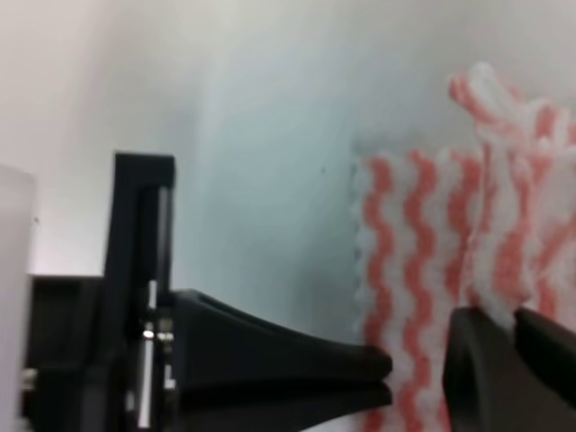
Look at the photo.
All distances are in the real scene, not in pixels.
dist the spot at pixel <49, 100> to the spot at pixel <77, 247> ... 74 mm
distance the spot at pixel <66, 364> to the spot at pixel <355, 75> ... 134 mm
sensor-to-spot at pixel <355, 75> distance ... 196 mm
